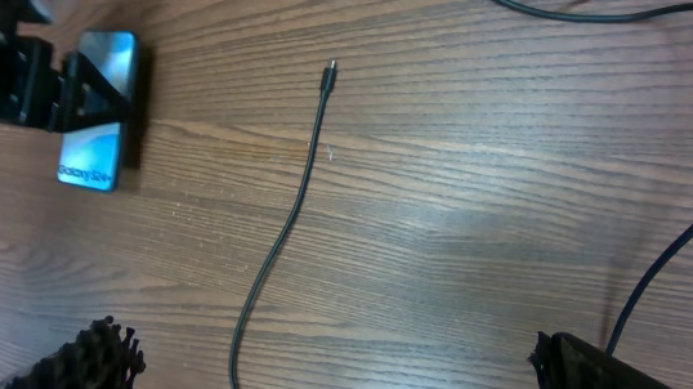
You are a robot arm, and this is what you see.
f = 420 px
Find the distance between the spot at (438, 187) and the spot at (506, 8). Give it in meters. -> 0.146 meters.
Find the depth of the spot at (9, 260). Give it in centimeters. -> 50.3 centimeters.
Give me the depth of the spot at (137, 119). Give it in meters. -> 0.438 meters.
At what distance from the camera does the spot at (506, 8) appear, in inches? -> 12.7 inches.
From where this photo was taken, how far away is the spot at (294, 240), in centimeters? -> 37.9 centimeters.
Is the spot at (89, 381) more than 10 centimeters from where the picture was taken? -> No.
